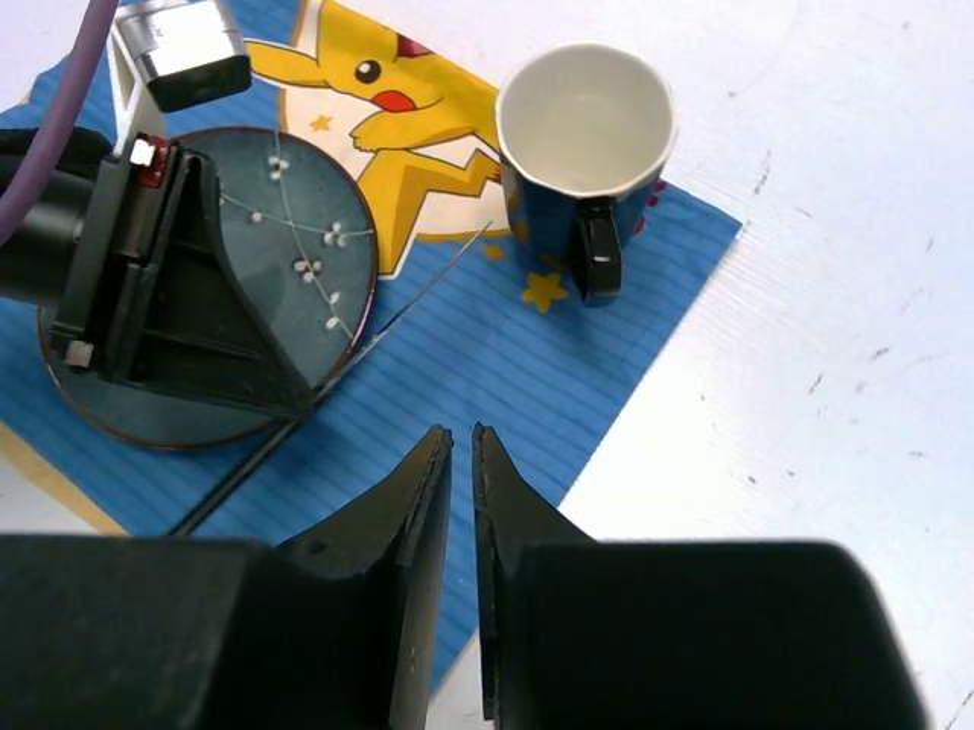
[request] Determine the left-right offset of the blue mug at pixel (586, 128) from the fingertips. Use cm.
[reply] 5.2 right
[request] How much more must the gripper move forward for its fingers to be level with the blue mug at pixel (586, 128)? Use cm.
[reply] 18.7
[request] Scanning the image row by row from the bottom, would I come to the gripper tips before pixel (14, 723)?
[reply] no
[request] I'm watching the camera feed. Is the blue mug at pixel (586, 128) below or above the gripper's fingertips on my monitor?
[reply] above
